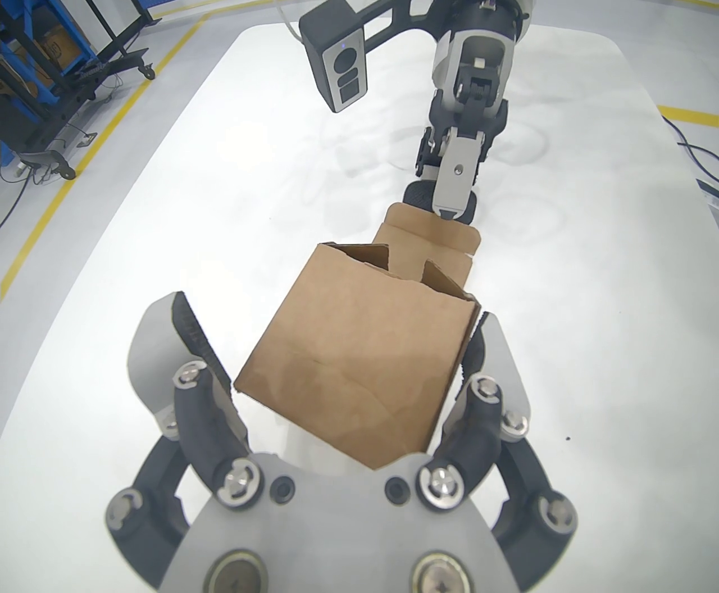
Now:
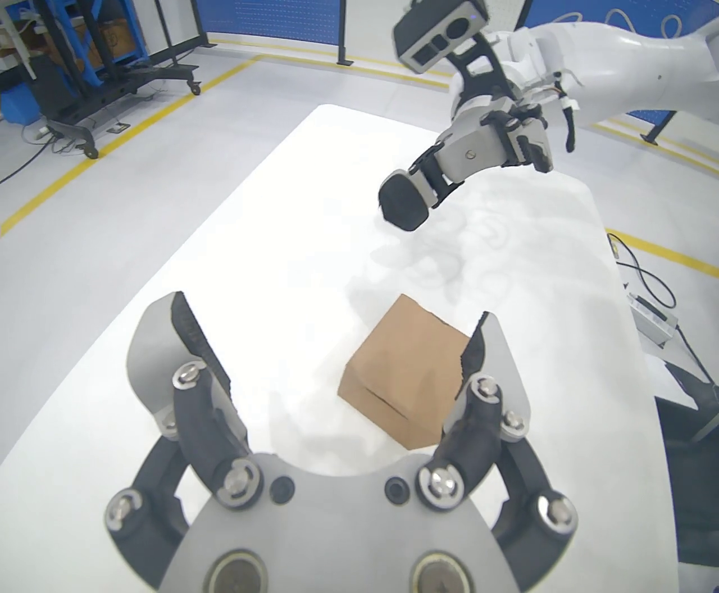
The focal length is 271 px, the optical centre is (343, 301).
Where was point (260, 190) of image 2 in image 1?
[177, 158]
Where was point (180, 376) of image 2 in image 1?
on the gripper
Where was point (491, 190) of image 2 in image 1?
hidden
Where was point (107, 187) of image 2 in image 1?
[91, 203]
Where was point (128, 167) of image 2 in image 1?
[105, 177]
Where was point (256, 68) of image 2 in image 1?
[205, 29]
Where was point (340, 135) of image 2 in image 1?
[271, 58]
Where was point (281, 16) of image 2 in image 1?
out of view
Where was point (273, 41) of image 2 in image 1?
out of view
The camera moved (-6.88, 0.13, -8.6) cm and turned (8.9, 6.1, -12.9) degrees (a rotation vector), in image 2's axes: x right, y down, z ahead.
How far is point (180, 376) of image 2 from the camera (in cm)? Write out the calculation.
Match in image 1: it moves with the camera, so can't triangulate
Depth by eye ~ 8.1 cm
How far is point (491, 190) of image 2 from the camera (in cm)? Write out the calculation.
Match in image 1: hidden, so can't triangulate
Depth by eye ~ 46.5 cm
